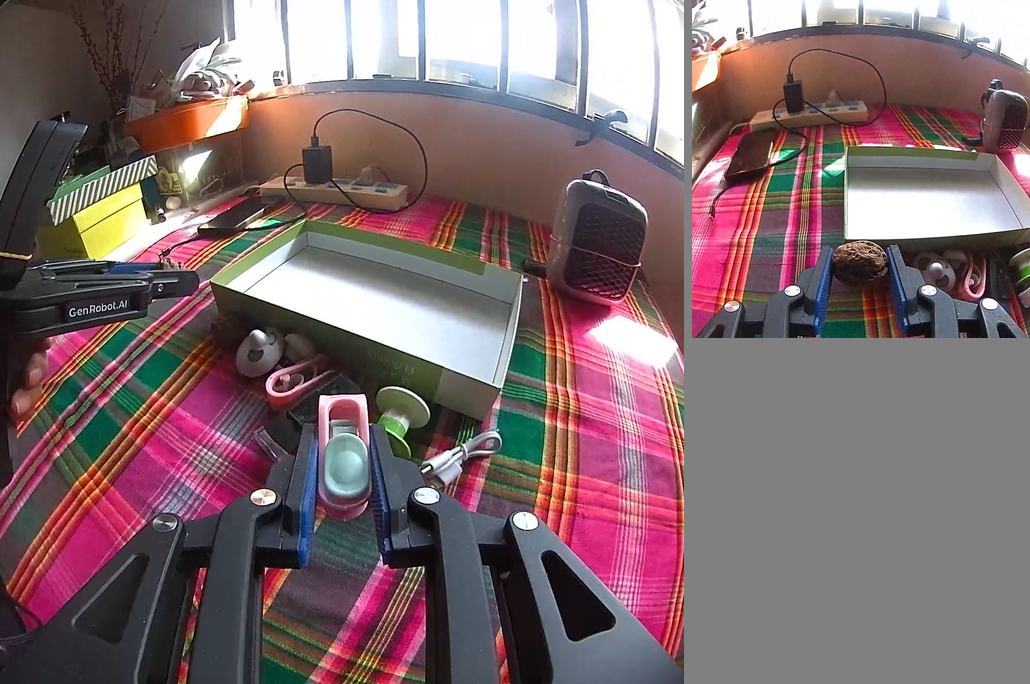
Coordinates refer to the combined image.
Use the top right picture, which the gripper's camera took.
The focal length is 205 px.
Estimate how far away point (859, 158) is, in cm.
27.8
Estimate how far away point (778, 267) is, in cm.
18.1
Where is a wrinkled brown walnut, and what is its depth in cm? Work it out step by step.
Pixel: (860, 266)
Edge pixels: (833, 262), (887, 262)
Size in pixels = 887 - 833 = 54 px
Actual size ~ 2.9 cm
Distance from the camera = focal length * actual size / size in pixels = 205 * 2.9 / 54 = 11.0 cm
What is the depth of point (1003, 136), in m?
0.31
